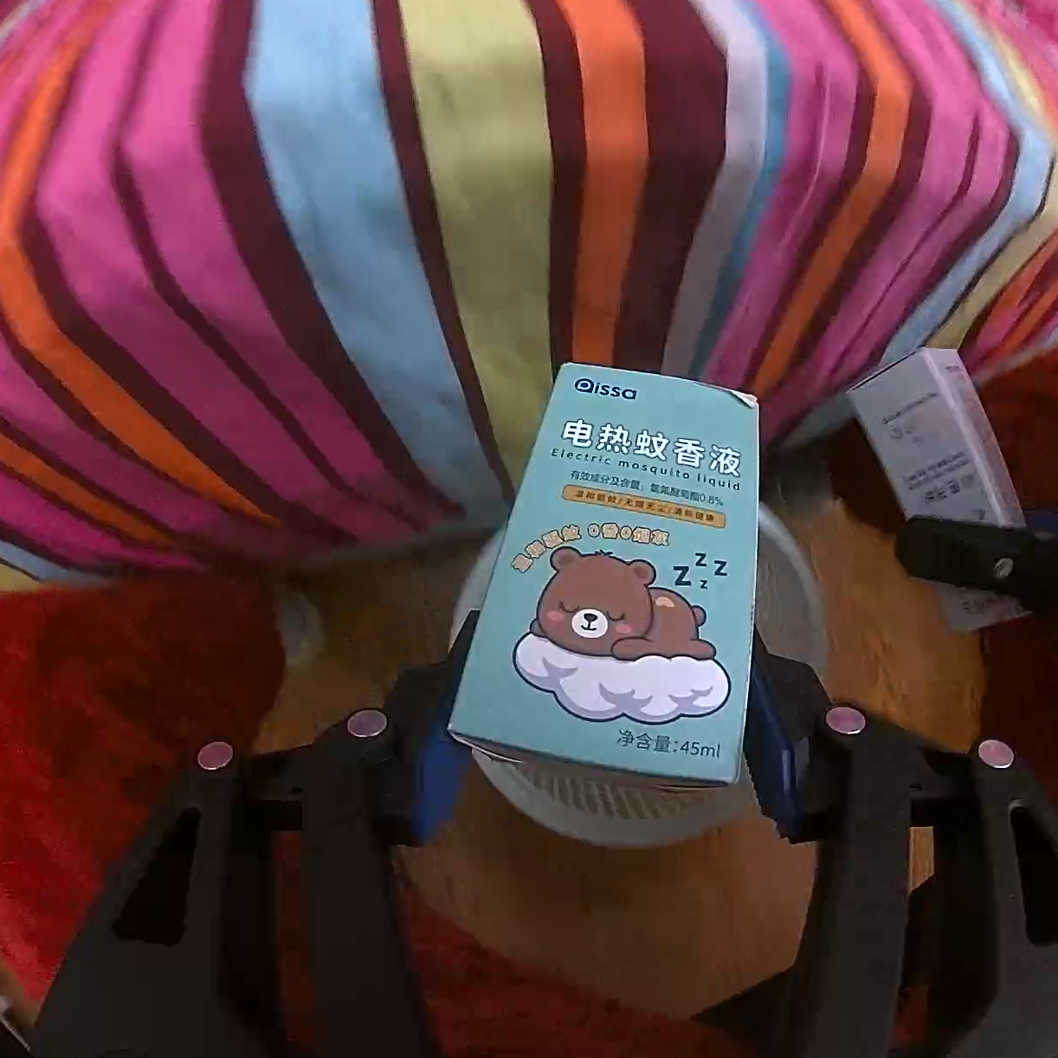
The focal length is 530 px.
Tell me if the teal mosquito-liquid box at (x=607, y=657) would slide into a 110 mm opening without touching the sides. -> Yes.
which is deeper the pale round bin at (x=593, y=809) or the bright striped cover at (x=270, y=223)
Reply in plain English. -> Seen from the camera, of the pale round bin at (x=593, y=809) and the bright striped cover at (x=270, y=223) the further one is the pale round bin.
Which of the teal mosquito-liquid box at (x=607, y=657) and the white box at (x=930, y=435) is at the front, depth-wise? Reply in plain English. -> Weighing the teal mosquito-liquid box at (x=607, y=657) against the white box at (x=930, y=435) for camera distance, the nearer is the teal mosquito-liquid box.
